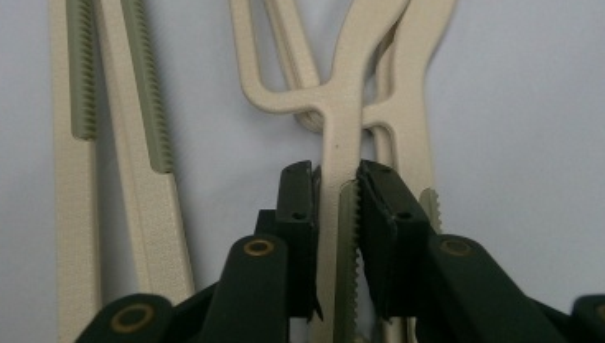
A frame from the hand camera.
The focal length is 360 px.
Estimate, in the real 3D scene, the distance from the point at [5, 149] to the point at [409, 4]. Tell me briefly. approx 14.1 cm
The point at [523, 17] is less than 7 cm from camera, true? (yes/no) no
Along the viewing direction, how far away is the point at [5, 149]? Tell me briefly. 11.3 cm, roughly.
